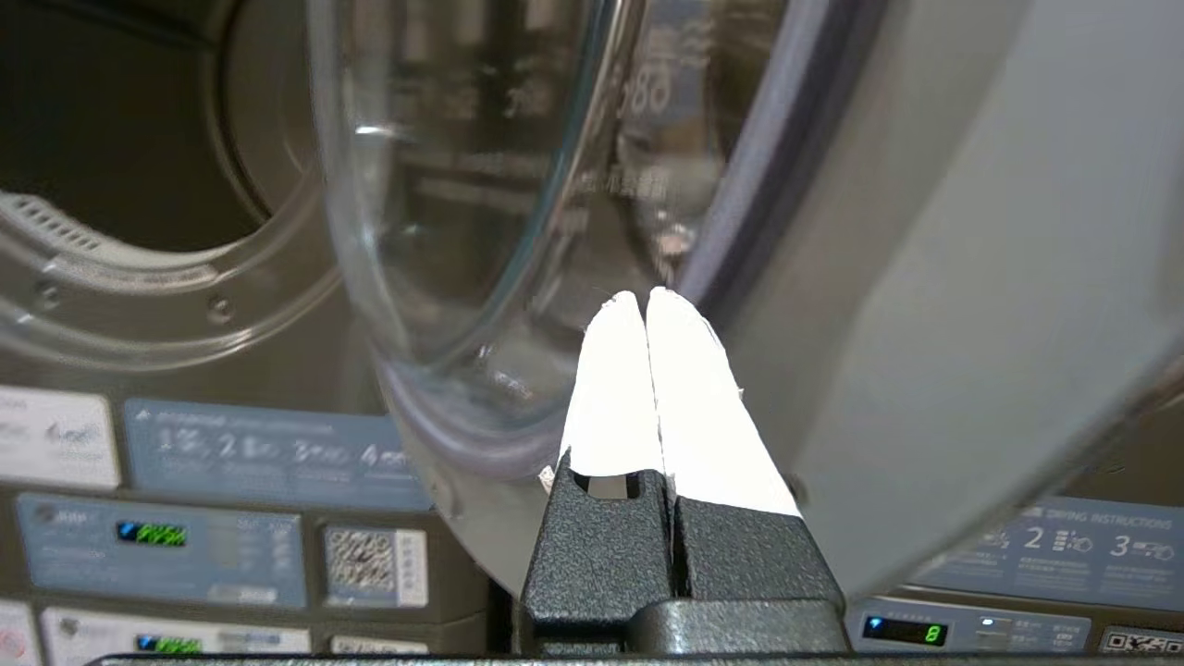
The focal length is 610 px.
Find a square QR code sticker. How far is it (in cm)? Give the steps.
Position in the image: (376, 558)
Endpoints: (326, 566), (426, 569)
Span in the image = √((426 - 326)² + (569 - 566)²) = 100 px
Actual span ≈ 9.8 cm
Distance from the camera = focal length × actual span / span in the image = 610 × 9.8 / 100 = 59.8 cm
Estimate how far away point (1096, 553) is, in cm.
49.1
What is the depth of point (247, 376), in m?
0.537
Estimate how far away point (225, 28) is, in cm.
106.9
